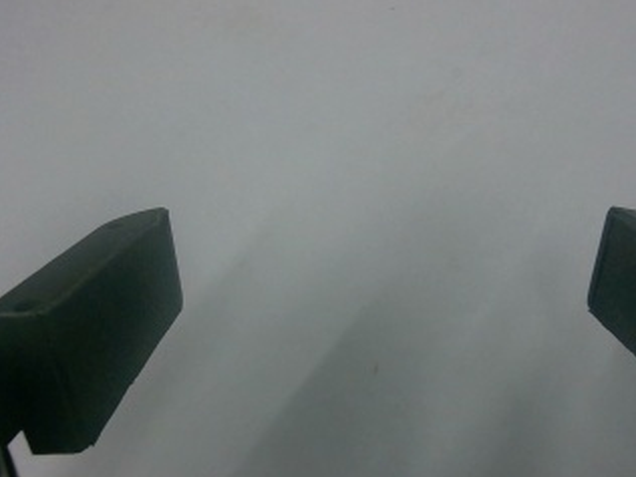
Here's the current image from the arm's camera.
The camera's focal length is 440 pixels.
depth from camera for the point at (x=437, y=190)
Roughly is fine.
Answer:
147 mm
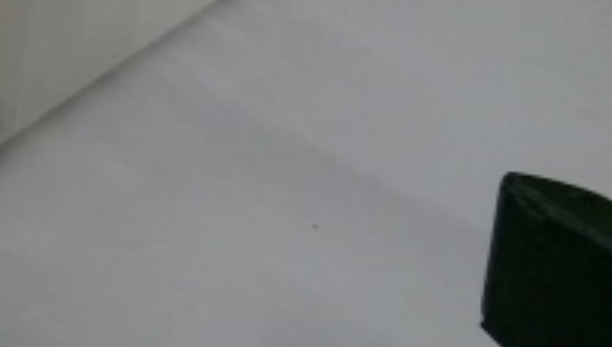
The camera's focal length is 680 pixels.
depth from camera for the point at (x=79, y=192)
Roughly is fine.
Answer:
175 mm
